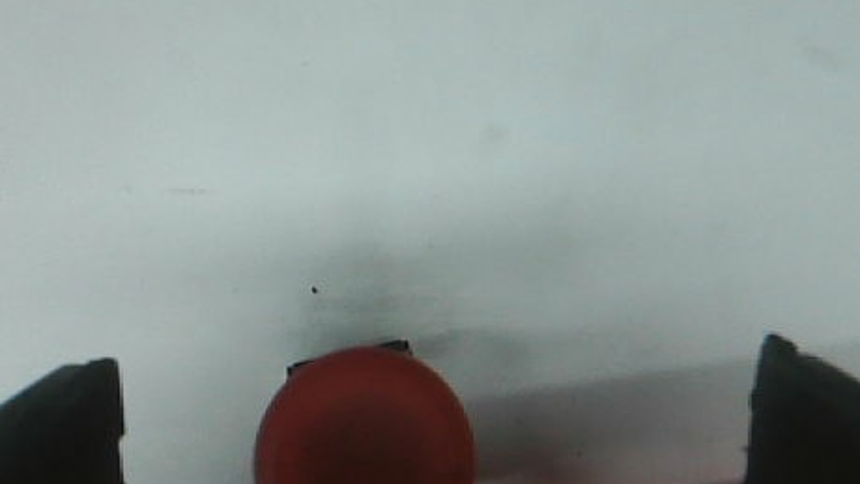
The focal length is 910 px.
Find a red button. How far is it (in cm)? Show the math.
Position in the image: (365, 449)
Opposite edges: (255, 462), (473, 462)
Span in the image = 473 - 255 = 218 px
Physical span ≈ 3.8 cm
Depth = focal length × physical span / span in the image = 910 × 3.8 / 218 = 15.9 cm
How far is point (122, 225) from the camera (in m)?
0.233
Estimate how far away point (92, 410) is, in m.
0.095
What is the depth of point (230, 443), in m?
0.226
